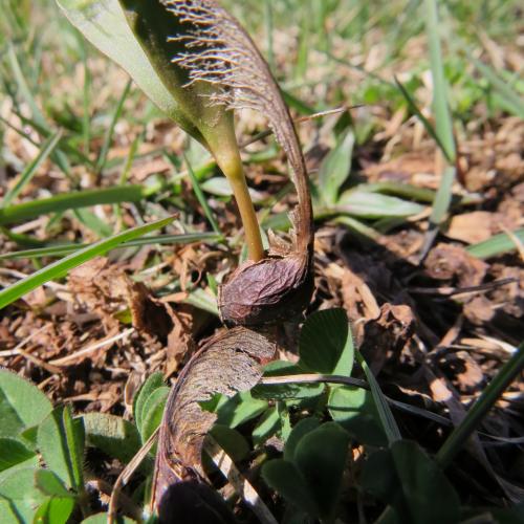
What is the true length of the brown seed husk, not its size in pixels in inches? 0.5
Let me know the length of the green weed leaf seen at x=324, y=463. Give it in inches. 0.4
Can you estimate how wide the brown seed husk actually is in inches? 0.3
